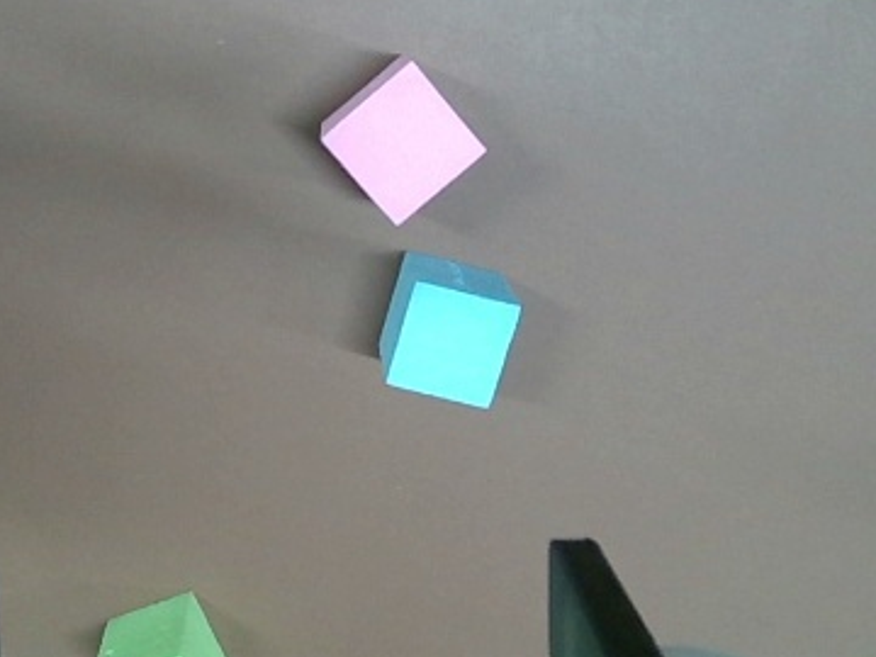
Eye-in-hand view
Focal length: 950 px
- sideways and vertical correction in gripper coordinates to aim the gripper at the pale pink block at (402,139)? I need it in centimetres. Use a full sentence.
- Aligning the claw with the pale pink block at (402,139) in the gripper frame takes 4.7 centimetres right and 5.9 centimetres up.
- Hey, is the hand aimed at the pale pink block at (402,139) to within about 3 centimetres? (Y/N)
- N.
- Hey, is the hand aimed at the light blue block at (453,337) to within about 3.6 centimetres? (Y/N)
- N.
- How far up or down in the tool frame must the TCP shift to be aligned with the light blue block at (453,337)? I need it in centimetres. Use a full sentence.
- The TCP, moving up or down in the gripper's own frame to center on the light blue block at (453,337), needs to go 4.6 centimetres down.
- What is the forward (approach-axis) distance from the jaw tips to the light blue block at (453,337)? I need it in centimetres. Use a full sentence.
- The fingertips would draw even with the light blue block at (453,337) after a forward move of 33.0 centimetres.
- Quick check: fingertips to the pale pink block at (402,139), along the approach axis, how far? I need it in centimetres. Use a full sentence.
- The gripper's remaining advance to be level with the pale pink block at (402,139) is 31.3 centimetres.
